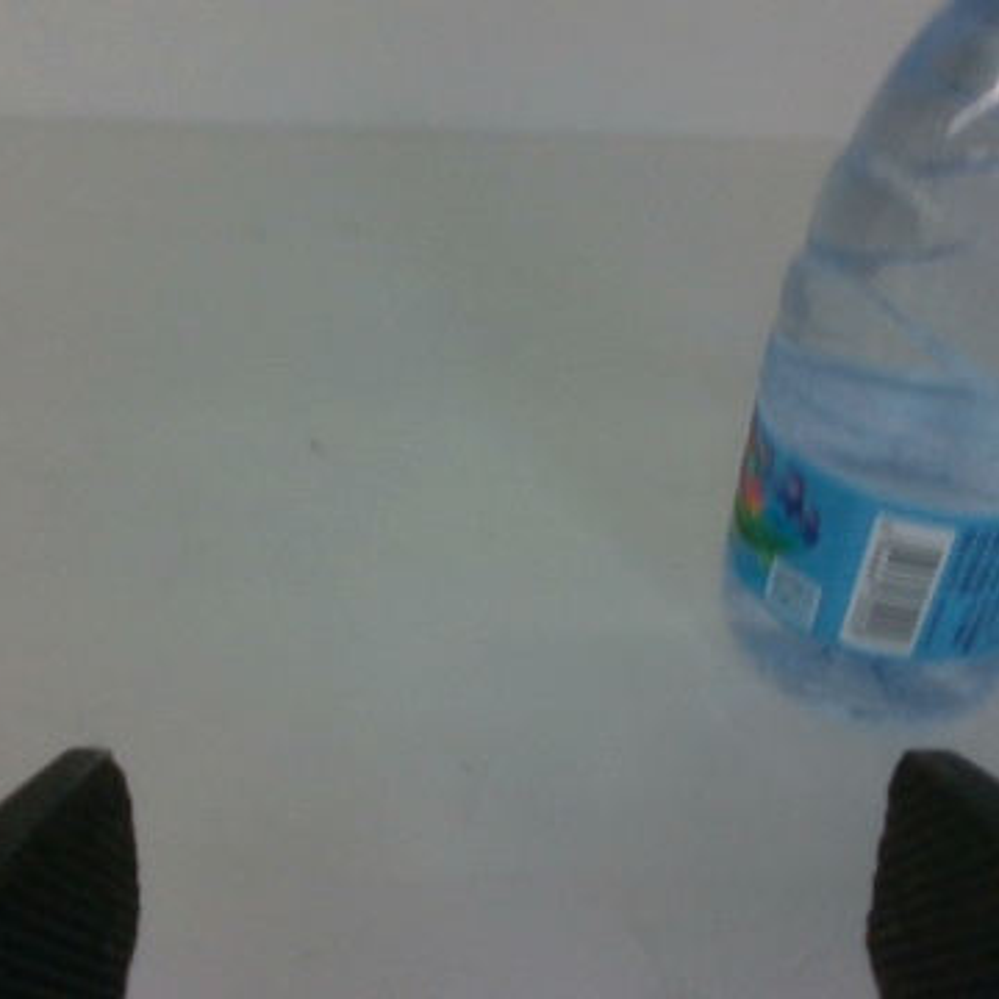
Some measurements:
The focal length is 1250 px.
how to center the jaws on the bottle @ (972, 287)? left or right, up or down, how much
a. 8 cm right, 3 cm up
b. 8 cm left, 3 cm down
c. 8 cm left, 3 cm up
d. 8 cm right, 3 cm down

a

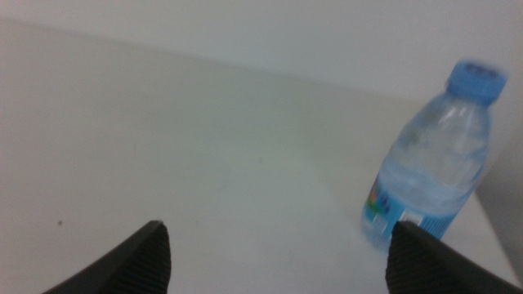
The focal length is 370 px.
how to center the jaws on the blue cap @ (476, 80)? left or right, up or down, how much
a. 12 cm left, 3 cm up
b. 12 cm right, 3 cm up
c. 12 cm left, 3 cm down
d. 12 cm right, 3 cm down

b

